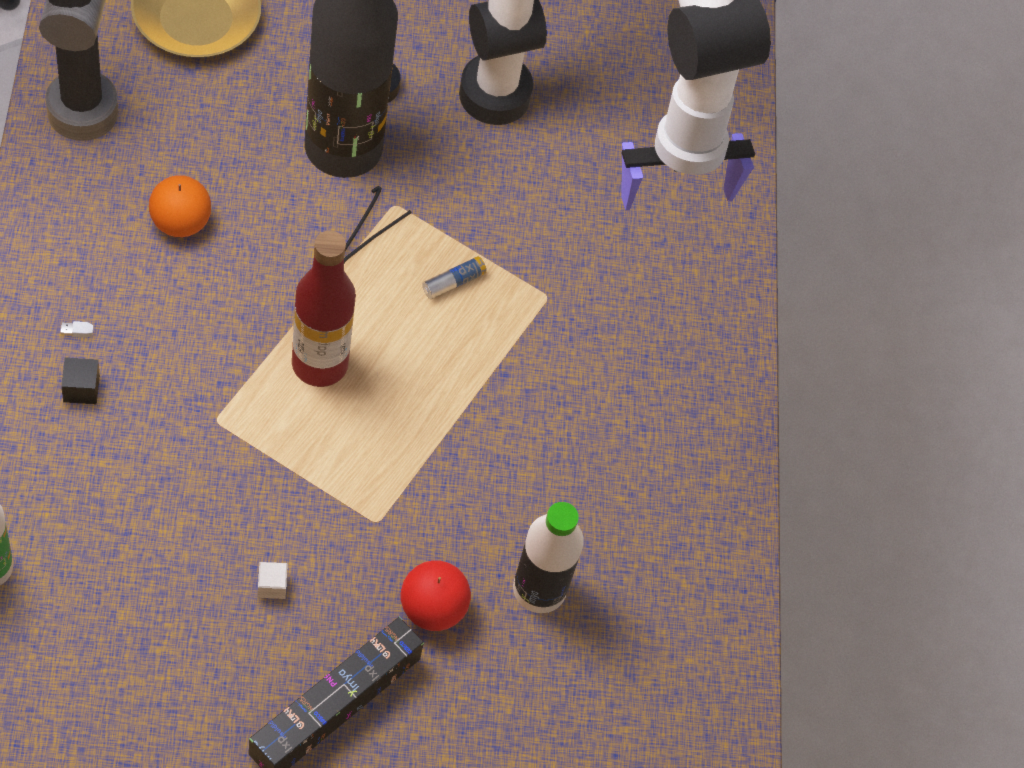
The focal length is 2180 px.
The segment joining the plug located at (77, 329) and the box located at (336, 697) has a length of 1.6 feet.
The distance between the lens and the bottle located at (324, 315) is 7.1 feet.
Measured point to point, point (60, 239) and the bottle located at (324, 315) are 1.2 feet apart.
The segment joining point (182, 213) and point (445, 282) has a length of 0.9 feet.
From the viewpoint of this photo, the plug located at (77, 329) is 7.5 feet away.
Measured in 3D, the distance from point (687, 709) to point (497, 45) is 2.4 feet.
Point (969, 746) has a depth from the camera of 10.0 feet.
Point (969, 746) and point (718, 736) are 3.3 feet apart.
